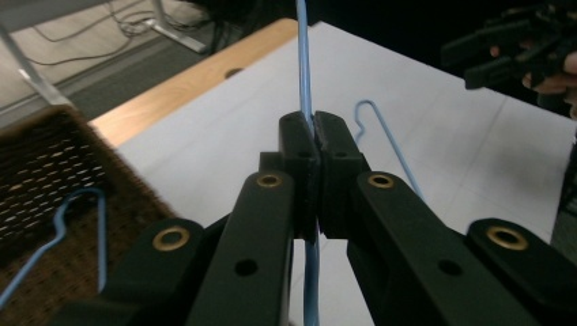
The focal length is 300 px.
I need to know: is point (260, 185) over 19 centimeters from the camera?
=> No
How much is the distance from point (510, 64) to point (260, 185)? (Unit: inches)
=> About 12.7 inches
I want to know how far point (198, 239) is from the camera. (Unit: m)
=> About 0.062 meters
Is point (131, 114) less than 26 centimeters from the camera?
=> No
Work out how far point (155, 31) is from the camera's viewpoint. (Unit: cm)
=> About 187.2 centimeters
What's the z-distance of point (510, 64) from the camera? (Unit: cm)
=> About 28.7 centimeters
